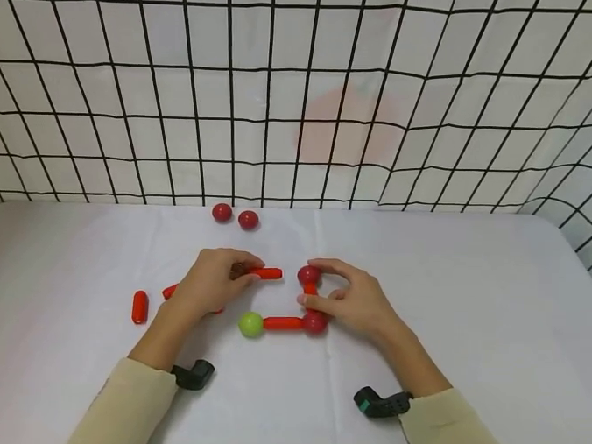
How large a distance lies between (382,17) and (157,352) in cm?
50.7

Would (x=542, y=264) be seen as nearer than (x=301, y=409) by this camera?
No

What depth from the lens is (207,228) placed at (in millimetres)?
702

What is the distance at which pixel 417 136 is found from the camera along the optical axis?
0.64 meters

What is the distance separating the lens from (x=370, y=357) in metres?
0.57

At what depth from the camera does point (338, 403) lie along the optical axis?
1.697 ft

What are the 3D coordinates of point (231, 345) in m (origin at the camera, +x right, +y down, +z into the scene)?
(-0.087, 0.184, 0.558)

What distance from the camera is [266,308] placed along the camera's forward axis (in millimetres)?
609

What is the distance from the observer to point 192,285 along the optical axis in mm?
513

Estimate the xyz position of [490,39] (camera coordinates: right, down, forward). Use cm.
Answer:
(23.3, -24.5, 54.1)

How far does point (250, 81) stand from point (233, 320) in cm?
36.5

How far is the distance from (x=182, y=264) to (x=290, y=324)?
0.20m

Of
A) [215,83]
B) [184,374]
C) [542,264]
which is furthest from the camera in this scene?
[542,264]

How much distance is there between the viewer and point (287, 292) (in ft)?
2.09

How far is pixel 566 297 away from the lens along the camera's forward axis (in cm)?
68.8

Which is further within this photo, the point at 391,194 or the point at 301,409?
the point at 391,194

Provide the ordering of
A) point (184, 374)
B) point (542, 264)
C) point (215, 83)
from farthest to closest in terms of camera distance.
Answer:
point (542, 264), point (215, 83), point (184, 374)

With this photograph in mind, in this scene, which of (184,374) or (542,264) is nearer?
(184,374)

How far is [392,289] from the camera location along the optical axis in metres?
0.66

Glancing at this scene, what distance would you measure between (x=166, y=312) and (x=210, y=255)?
0.335 ft

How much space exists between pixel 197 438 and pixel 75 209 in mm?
473

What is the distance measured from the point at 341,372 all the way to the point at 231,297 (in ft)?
0.58

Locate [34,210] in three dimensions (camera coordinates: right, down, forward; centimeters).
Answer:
(-45.5, -2.1, 68.9)
